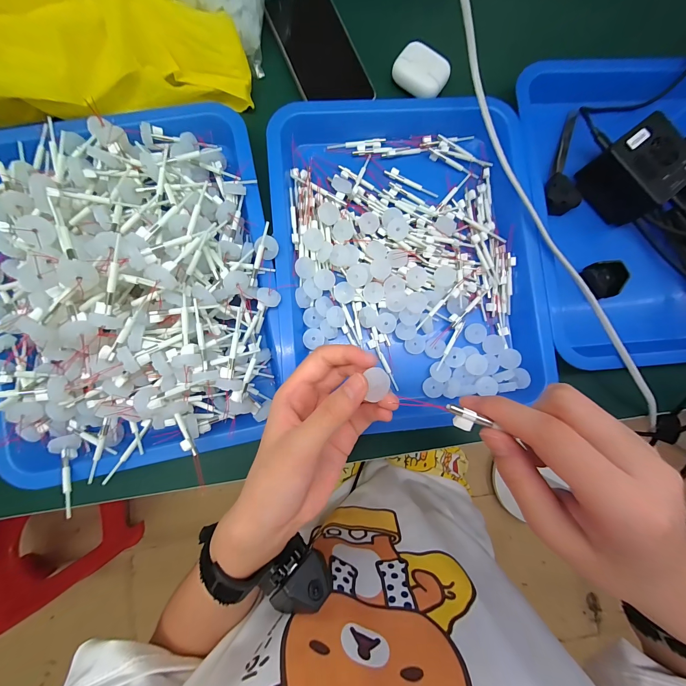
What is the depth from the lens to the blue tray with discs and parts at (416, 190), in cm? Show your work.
Edges: (411, 100), (413, 399)
Physical size parallel to the image plane ≈ 30.3 cm
Size in pixels = √((413 - 411)² + (399 - 100)²) = 299 px
Focal length ≈ 290 px
Depth = focal length × physical size / size in pixels = 290 × 30.3 / 299 = 29.4 cm
